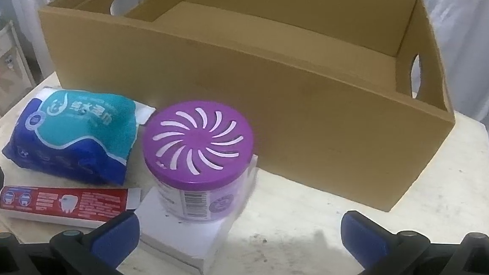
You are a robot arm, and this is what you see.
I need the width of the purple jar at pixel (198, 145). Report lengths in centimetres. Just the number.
6.7

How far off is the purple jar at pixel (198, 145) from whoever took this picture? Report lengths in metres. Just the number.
0.198

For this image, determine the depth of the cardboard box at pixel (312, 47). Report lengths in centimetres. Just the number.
42.3

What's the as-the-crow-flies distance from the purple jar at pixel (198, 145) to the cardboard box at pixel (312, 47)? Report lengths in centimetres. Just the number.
28.8

